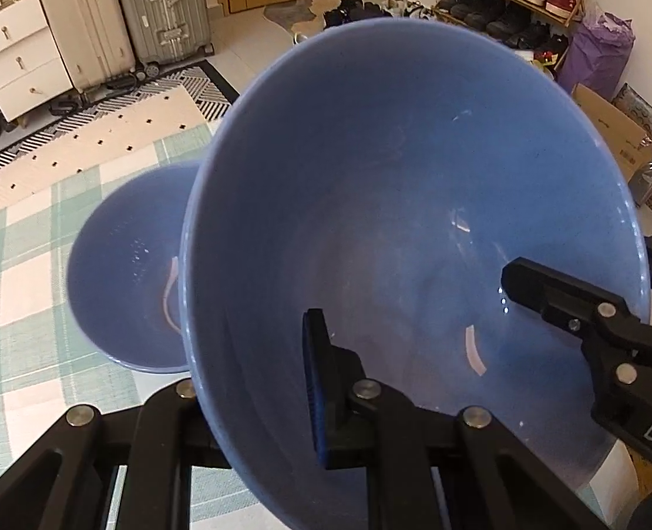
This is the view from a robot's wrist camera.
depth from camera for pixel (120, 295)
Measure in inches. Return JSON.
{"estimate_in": 12.8}

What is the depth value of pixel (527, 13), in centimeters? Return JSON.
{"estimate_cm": 139.0}

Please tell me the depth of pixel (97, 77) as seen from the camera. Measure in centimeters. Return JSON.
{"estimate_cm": 140.8}

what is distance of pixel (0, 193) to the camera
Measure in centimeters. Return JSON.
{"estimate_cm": 111.8}

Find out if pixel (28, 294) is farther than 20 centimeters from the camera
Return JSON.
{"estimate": true}

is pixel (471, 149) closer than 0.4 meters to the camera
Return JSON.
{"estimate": true}

